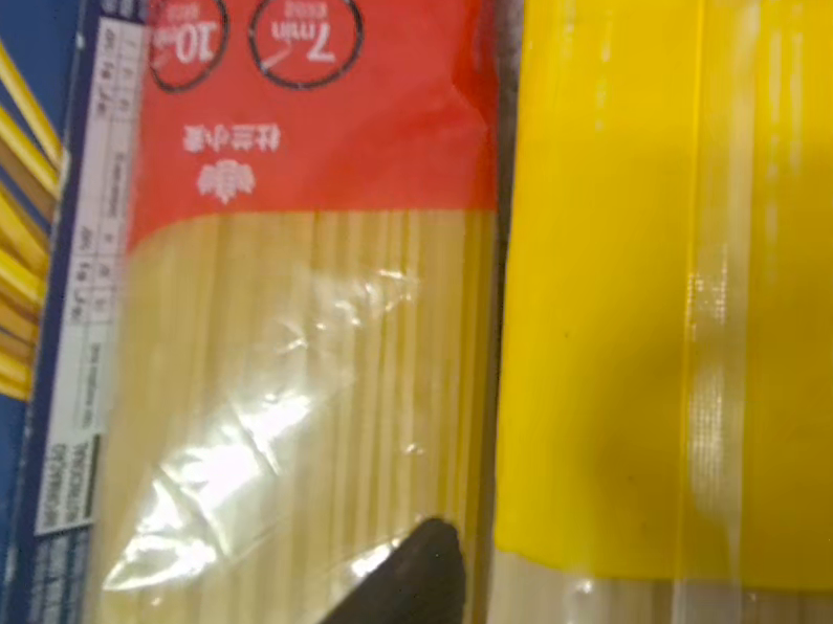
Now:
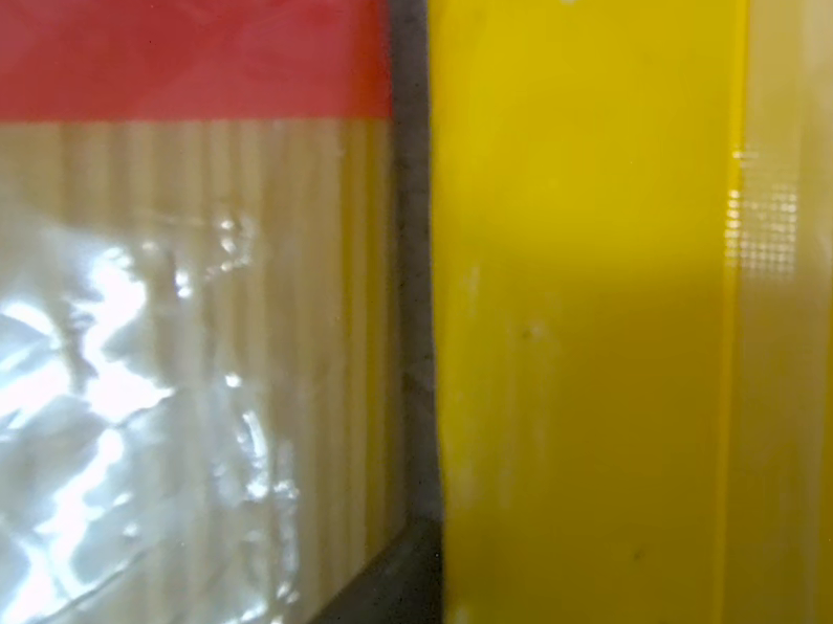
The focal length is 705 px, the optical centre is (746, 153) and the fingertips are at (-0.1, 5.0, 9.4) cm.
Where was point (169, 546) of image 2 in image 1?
[349, 482]
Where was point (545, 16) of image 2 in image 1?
[584, 140]
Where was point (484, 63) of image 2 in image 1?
[546, 170]
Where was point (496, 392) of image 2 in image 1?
[541, 370]
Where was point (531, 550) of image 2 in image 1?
[558, 472]
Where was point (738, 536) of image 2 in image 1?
[692, 470]
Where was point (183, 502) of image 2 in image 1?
[360, 453]
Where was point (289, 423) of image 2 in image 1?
[426, 403]
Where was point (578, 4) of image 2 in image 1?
[603, 133]
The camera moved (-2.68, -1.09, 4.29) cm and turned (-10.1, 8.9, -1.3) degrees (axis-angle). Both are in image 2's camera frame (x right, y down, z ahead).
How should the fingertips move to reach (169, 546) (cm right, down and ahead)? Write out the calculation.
Same point in image 1: (349, 482)
Lens distortion: small
Without the rotation = (349, 482) rotated by (10.1, -8.9, 1.3) degrees = (217, 356)
Disparity in y = 356 - 546 = -190 px
Pixels from centre = 356 - 153 = 203 px
Depth = (focal length · move down - pixels from centre · move ahead) / disparity = (705 · (-1.09) - 203 · 4.29) / (-190) = (-768.45 - 870.87) / (-190) = -1639.32 / (-190) = 8.6 cm
Right of the camera ≈ -7.1 cm
Down from the camera ≈ 4.5 cm
Offset = (right, down, depth) - fingertips = (-7.1, 4.5, 8.6) - (-0.1, 5.0, 9.4) = (-7.0, -0.5, -0.8) cm
Would closing now pinch that exact spot? no
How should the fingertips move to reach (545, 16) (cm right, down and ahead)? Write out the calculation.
Same point in image 1: (584, 140)
Lens distortion: small
Without the rotation = (584, 140) rotated by (10.1, -8.9, 1.3) degrees = (460, 5)
Disparity in x = 460 - 545 = -85 px
Pixels from centre = 460 - 746 = -286 px
Depth = (focal length · move right - pixels from centre · move ahead) / disparity = (705 · (-2.68) - (-286) · 4.29) / (-85) = (-1889.4 - (-1226.94)) / (-85) = -662.46 / (-85) = 7.8 cm
Right of the camera = (x - centre x) · depth / focal length = (545 - 746) · 7.8 / 705 = -2.2 cm
Down from the camera = (y - centre y) · depth / focal length = (16 - 153) · 7.8 / 705 = -1.5 cm
Offset = (right, down, depth) - fingertips = (-2.2, -1.5, 7.8) - (-0.1, 5.0, 9.4) = (-2.1, -6.5, -1.6) cm
Would closing now pinch that exact spot? no
